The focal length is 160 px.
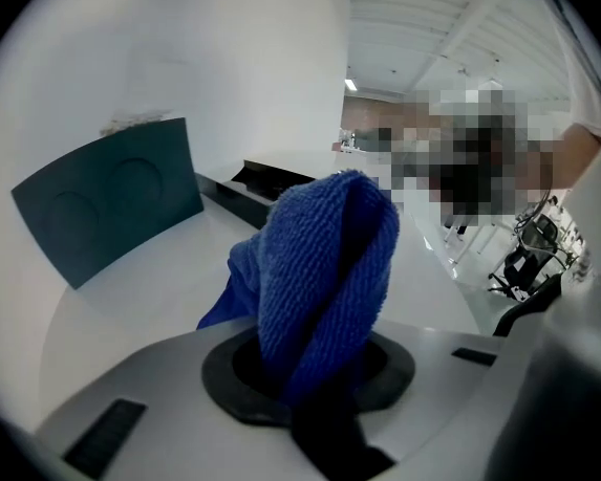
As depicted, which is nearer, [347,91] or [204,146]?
[204,146]

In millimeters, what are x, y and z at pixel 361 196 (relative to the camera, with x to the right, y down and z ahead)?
(24, -18, 60)

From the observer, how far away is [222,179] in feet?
1.173

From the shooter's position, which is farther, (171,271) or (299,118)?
(299,118)

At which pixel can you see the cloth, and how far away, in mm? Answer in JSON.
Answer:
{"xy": [327, 270], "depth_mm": 57}

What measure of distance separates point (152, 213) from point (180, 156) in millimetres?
88

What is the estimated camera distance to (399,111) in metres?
3.210

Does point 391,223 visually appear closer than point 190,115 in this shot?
Yes

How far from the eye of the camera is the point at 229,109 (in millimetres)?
374

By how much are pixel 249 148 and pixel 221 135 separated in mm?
138

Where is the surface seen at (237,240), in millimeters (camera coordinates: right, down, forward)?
(-81, 0, 195)

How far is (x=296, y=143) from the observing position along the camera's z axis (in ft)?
2.679

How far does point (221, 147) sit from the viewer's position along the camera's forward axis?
0.417 metres

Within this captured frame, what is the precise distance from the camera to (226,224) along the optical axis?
218mm

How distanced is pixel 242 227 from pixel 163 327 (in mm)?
152

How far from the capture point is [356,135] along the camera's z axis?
289.4 cm

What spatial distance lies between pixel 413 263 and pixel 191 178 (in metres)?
0.338

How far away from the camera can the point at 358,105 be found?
3598 mm
